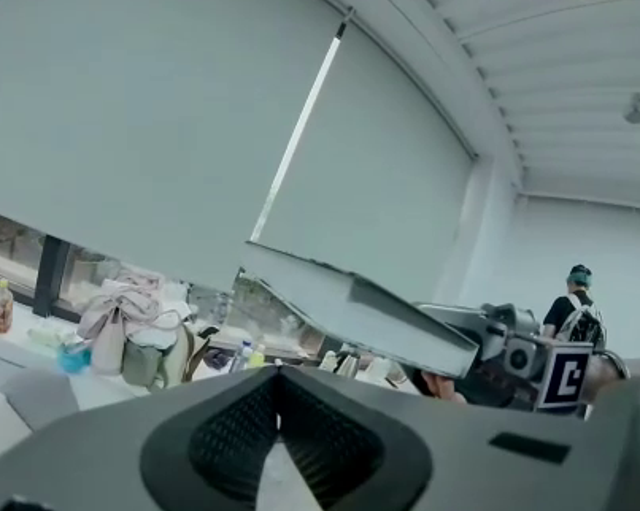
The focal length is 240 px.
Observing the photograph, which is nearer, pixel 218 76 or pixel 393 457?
pixel 393 457

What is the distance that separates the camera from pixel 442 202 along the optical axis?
1.055 m

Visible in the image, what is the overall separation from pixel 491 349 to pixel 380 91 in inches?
46.06

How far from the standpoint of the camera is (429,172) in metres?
1.044

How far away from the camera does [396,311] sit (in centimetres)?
14.5

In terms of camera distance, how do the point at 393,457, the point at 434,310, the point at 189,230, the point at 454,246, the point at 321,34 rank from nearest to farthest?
the point at 393,457
the point at 434,310
the point at 189,230
the point at 321,34
the point at 454,246

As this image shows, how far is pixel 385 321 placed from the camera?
14.3 cm

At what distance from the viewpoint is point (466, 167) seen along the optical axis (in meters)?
1.091

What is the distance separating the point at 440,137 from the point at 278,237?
3.046ft

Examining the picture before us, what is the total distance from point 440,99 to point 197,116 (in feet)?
3.853

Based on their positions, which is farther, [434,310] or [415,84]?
[415,84]

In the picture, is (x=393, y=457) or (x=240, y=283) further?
(x=240, y=283)

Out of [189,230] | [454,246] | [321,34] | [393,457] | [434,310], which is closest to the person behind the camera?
[393,457]

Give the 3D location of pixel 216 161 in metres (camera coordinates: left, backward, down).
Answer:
(0.281, -0.596, -0.266)

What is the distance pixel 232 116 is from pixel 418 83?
99.1cm

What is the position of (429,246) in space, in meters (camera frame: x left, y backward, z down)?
(-0.486, -1.040, -0.038)

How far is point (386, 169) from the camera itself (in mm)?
996

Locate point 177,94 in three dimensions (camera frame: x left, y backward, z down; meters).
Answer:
(0.372, -0.500, -0.443)

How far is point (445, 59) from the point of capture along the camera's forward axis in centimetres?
109.3

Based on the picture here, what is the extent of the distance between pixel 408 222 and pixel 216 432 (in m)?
1.061

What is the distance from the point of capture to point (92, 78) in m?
0.354

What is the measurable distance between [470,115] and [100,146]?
5.240ft

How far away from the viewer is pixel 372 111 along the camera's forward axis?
0.983m
